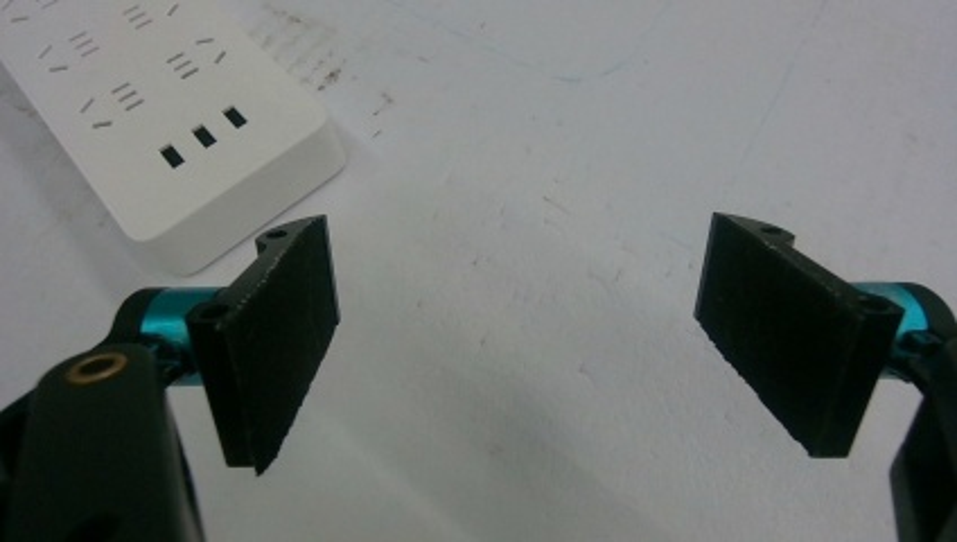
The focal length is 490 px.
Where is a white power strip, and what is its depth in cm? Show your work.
Location: (195, 134)
Opposite edges: (70, 157), (243, 33)
Size in the image = √((243 - 70)² + (157 - 33)²) = 213 px
True size ≈ 8.6 cm
Distance from the camera = focal length · true size / size in the image = 490 · 8.6 / 213 = 19.8 cm
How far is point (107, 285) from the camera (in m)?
0.20
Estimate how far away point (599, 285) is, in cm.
19.4
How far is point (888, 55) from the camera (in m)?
0.25
